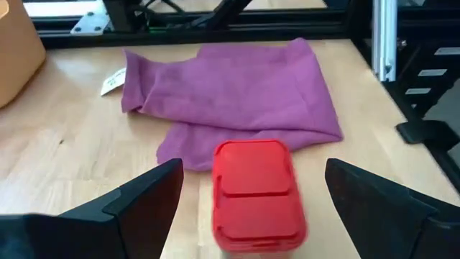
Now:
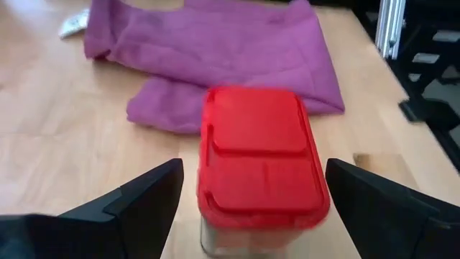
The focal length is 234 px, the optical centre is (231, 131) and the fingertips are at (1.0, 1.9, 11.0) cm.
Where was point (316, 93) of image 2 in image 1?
[314, 125]
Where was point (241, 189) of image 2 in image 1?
[242, 223]
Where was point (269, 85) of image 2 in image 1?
[273, 122]
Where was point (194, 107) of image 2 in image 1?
[210, 147]
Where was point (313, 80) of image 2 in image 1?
[310, 114]
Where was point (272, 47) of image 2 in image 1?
[274, 86]
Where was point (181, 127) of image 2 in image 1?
[200, 166]
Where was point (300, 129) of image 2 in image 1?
[285, 174]
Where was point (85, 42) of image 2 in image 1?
[121, 101]
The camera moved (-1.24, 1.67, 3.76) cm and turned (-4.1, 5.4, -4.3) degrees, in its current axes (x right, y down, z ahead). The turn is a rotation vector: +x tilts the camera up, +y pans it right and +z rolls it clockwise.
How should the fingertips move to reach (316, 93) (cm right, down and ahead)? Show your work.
In image 1: (314, 125)
Lens distortion: small
With the camera's turn undone = (314, 125) rotated by (4.1, -5.4, 4.3) degrees = (291, 114)
Shift in x = 291 - 316 = -25 px
Pixels from centre = 291 - 231 = 60 px
Depth = (focal length * move right - pixels from centre * move ahead) / shift = (234 * (-1.24) - 60 * 3.76) / (-25) = (-290.16 - 225.6) / (-25) = -515.76 / (-25) = 20.6 cm
Right of the camera = (x - centre x) * depth / focal length = (316 - 231) * 20.6 / 234 = 7.5 cm
Down from the camera = (y - centre y) * depth / focal length = (93 - 131) * 20.6 / 234 = -3.3 cm
Offset = (right, down, depth) - fingertips = (7.5, -3.3, 20.6) - (1.0, 1.9, 11.0) = (6.5, -5.2, 9.6) cm
Would the fingertips close on that exact spot? no
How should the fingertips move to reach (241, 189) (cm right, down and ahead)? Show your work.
In image 1: (242, 223)
Lens distortion: small
With the camera's turn undone = (242, 223) rotated by (4.1, -5.4, 4.3) degrees = (214, 204)
Shift in x = 214 - 241 = -27 px
Pixels from centre = 214 - 231 = -17 px
Depth = (focal length * move right - pixels from centre * move ahead) / shift = (234 * (-1.24) - (-17) * 3.76) / (-27) = (-290.16 - (-63.92)) / (-27) = -226.24 / (-27) = 8.4 cm
Right of the camera = (x - centre x) * depth / focal length = (241 - 231) * 8.4 / 234 = 0.4 cm
Down from the camera = (y - centre y) * depth / focal length = (189 - 131) * 8.4 / 234 = 2.1 cm
Offset = (right, down, depth) - fingertips = (0.4, 2.1, 8.4) - (1.0, 1.9, 11.0) = (-0.6, 0.2, -2.6) cm
Would the fingertips close on that exact spot? yes
